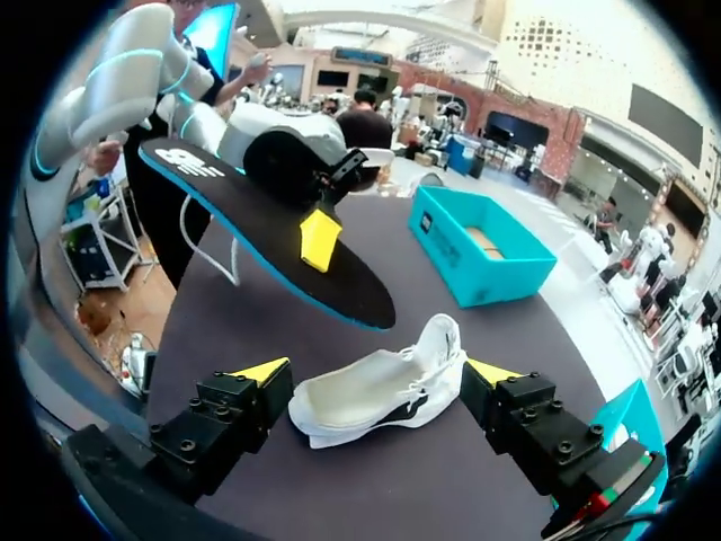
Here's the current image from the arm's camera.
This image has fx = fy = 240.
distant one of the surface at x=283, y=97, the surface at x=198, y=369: The surface at x=283, y=97.
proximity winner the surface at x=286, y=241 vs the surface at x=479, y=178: The surface at x=286, y=241.
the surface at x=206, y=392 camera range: 0.06 meters.
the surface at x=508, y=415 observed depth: 0.06 meters.
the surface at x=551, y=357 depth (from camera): 0.44 meters.
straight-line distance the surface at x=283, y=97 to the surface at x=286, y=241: 4.14 meters.
